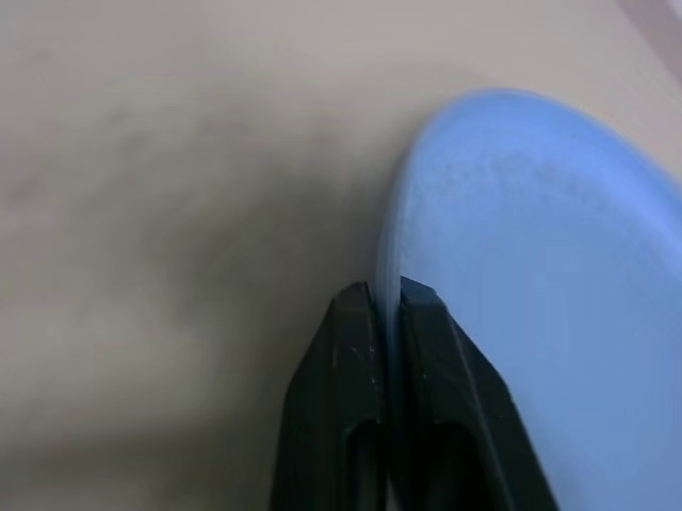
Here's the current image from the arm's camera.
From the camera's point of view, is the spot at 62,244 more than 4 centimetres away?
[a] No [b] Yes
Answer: b
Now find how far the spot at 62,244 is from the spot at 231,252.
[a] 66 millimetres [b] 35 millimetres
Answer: b
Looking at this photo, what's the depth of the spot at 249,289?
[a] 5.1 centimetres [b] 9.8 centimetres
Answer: b
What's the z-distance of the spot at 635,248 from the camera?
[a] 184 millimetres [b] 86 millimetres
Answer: a
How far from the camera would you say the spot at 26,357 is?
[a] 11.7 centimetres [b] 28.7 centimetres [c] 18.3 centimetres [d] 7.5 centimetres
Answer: d
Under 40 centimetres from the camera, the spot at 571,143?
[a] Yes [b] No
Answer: a
